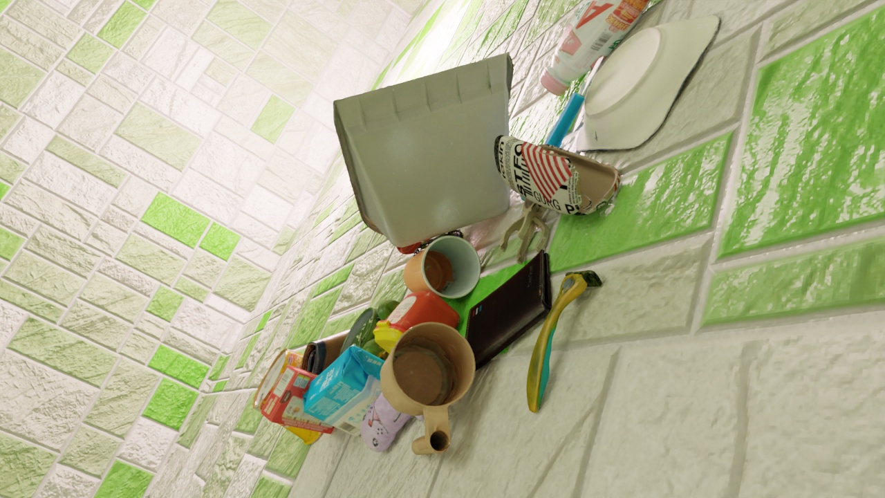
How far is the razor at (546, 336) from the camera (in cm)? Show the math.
Edges: (595, 272), (528, 406)
Real span parallel to the image plane ≈ 13.2 cm
Apparent span = √((595 − 528)² + (406 − 272)²) = 150 px
Focal length ≈ 630 px
Depth = focal length × real span ÷ apparent span = 630 × 13.2 ÷ 150 = 55.4 cm
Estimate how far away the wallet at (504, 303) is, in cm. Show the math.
Edges: (544, 251), (476, 367)
Real span parallel to the image plane ≈ 14.2 cm
Apparent span = √((544 − 476)² + (367 − 251)²) = 134 px
Depth = focal length × real span ÷ apparent span = 630 × 14.2 ÷ 134 = 66.8 cm
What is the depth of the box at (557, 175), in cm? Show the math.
Edges: (494, 150), (616, 193)
Real span parallel to the image plane ≈ 13.8 cm
Apparent span = √((616 − 494)² + (193 − 150)²) = 129 px
Depth = focal length × real span ÷ apparent span = 630 × 13.8 ÷ 129 = 67.4 cm
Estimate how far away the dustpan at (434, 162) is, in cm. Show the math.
Edges: (333, 121), (513, 70)
Real span parallel to the image plane ≈ 24.6 cm
Apparent span = √((513 − 333)² + (121 − 70)²) = 187 px
Depth = focal length × real span ÷ apparent span = 630 × 24.6 ÷ 187 = 82.9 cm
